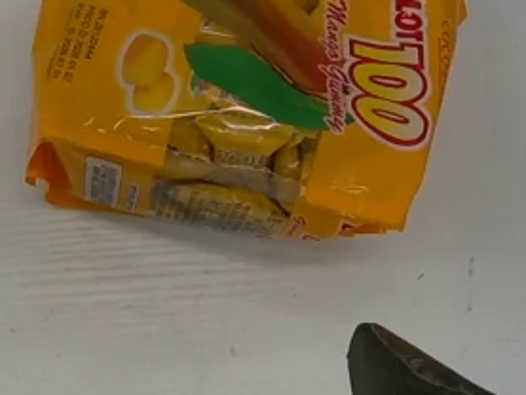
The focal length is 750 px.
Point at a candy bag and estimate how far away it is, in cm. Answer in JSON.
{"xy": [245, 42], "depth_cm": 25.9}
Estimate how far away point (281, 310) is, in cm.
31.8
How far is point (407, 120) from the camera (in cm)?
26.1
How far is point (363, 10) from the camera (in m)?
0.28
